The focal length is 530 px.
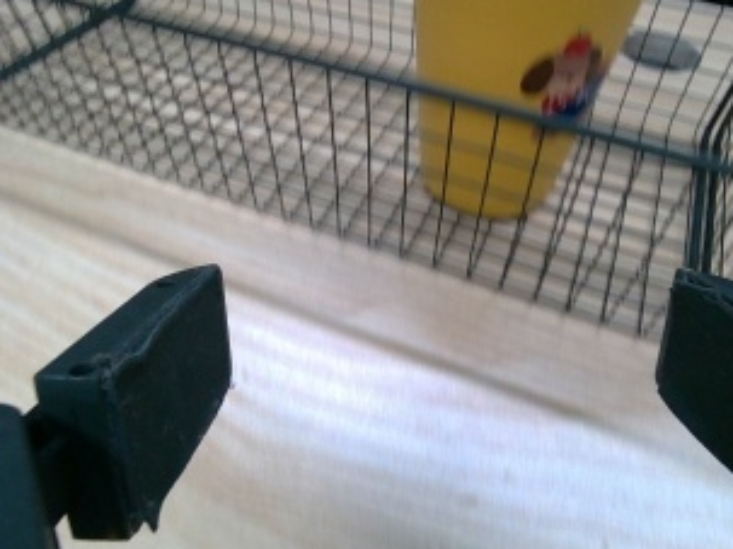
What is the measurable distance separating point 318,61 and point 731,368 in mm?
130

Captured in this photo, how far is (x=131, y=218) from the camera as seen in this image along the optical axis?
0.23 meters

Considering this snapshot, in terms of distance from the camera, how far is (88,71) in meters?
0.30

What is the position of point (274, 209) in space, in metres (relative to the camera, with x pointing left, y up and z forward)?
(0.039, 0.028, 0.229)

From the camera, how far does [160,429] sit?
0.233 feet

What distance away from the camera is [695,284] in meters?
0.08

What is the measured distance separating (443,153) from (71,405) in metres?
0.16

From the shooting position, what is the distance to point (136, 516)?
67 mm

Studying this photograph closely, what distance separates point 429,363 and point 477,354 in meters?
0.02

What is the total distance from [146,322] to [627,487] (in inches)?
5.67

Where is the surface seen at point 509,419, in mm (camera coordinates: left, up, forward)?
(-46, -46, 165)

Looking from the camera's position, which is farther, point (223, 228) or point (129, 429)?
point (223, 228)

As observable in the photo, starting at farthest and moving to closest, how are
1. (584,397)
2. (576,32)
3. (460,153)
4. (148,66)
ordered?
(148,66) > (460,153) > (584,397) > (576,32)

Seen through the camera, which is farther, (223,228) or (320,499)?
(223,228)

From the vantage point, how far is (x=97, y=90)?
0.29 meters

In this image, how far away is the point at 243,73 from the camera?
0.30 m

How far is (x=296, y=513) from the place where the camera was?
0.15 meters
